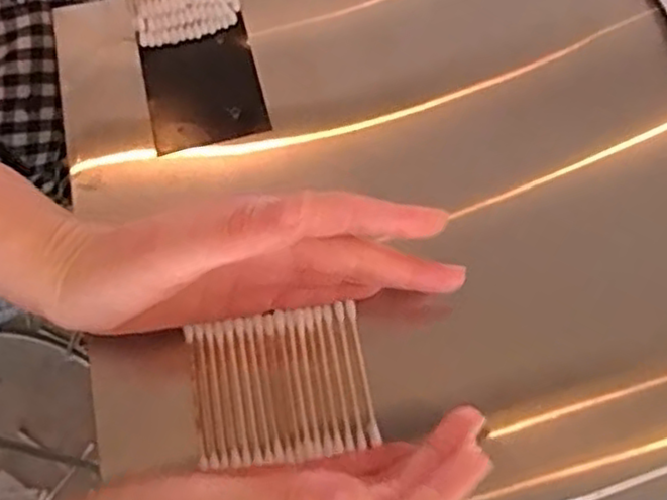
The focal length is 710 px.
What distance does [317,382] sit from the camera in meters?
0.324

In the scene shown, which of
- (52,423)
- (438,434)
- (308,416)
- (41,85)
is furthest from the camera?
(52,423)

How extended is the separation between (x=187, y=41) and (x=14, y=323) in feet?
1.873

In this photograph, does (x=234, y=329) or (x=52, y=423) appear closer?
(x=234, y=329)

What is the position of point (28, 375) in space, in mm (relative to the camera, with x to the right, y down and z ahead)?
(-343, 142, 834)

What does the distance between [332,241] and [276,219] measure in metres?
0.063

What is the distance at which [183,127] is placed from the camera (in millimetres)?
377

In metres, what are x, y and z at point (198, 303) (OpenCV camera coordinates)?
(-0.058, 0.023, 0.311)

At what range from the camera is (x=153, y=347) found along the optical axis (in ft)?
1.170

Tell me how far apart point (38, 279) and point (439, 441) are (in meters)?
0.165

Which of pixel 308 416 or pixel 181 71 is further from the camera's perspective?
pixel 181 71

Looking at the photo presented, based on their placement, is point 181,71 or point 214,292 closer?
point 214,292

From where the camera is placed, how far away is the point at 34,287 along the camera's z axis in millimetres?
277

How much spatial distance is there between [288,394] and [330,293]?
4.9 cm

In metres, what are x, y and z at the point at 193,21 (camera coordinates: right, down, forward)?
(-0.078, -0.129, 0.400)

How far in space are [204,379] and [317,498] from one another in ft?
0.376

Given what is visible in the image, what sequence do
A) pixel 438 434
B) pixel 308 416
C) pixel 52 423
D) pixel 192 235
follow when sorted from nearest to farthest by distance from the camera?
pixel 192 235 < pixel 438 434 < pixel 308 416 < pixel 52 423

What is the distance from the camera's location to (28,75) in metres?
0.428

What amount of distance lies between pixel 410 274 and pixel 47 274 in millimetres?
144

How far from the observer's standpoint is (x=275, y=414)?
0.315 metres

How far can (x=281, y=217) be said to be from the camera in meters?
0.240

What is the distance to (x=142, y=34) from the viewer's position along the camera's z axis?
1.304 ft

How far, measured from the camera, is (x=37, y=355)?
0.842m
